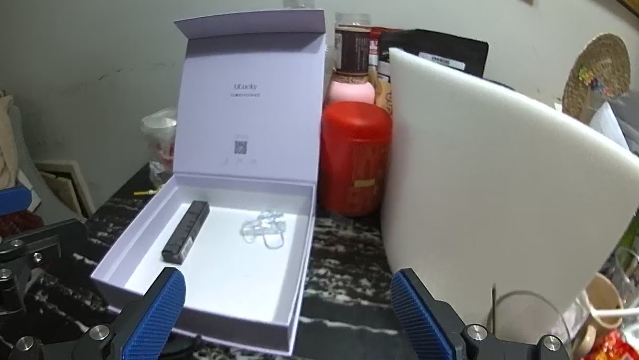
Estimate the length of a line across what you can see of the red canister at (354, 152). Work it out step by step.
Actual size: about 16.5 cm
Edge pixels: (352, 216), (357, 101)
Size in the image = sqrt((357 - 352)^2 + (216 - 101)^2) = 115 px
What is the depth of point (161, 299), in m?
0.089
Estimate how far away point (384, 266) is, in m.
0.350
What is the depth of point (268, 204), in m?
0.434
